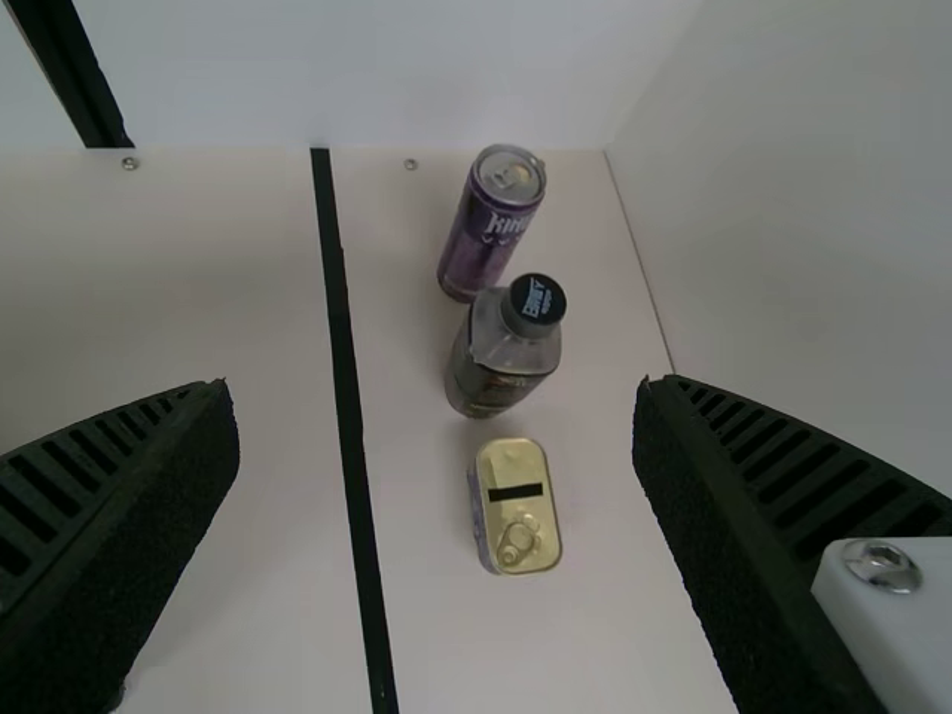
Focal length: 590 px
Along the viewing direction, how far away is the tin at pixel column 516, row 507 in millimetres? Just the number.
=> 438
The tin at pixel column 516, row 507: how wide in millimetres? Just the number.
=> 62
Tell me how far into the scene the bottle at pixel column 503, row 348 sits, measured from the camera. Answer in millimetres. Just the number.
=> 391
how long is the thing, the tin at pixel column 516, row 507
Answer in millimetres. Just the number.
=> 98
